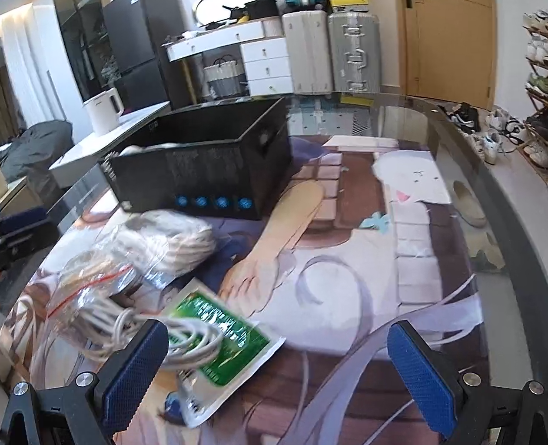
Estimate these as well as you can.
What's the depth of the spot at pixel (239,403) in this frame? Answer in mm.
115 mm.

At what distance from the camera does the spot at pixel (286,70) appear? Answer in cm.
175.7 cm.

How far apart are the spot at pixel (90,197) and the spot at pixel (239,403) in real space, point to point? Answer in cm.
39.0 cm.

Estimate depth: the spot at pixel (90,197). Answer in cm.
35.4 cm.

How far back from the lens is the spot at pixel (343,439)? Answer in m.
0.093 m.

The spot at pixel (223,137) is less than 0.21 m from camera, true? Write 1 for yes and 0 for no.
0

